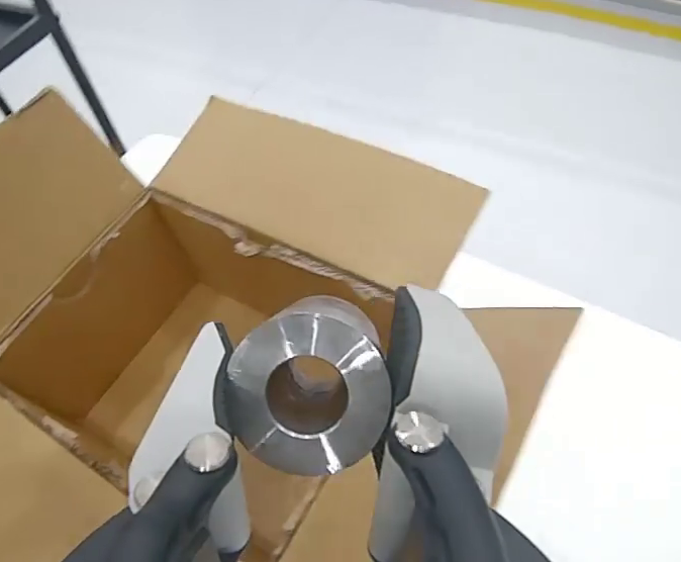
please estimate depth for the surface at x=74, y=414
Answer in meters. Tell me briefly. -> The camera is separated from the surface at x=74, y=414 by 0.507 m.
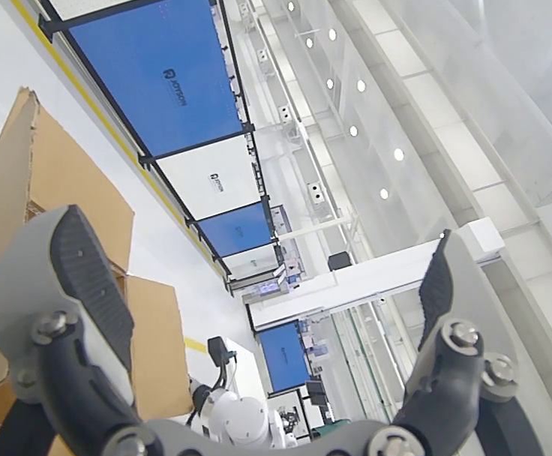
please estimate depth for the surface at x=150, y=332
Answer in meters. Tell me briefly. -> The camera is separated from the surface at x=150, y=332 by 0.596 m.
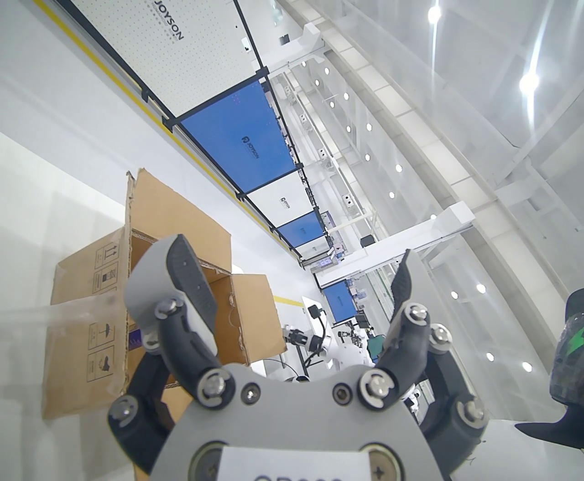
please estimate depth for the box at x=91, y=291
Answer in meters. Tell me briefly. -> The camera is separated from the box at x=91, y=291 by 0.282 m.
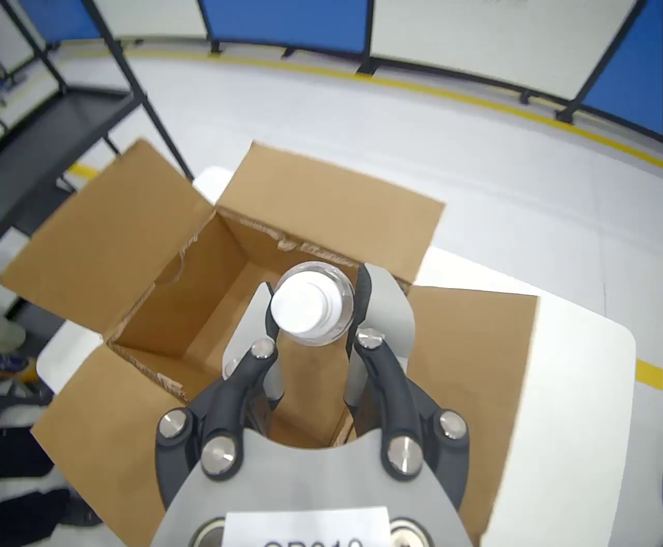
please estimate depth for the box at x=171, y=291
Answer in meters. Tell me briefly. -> The camera is separated from the box at x=171, y=291 by 0.360 m.
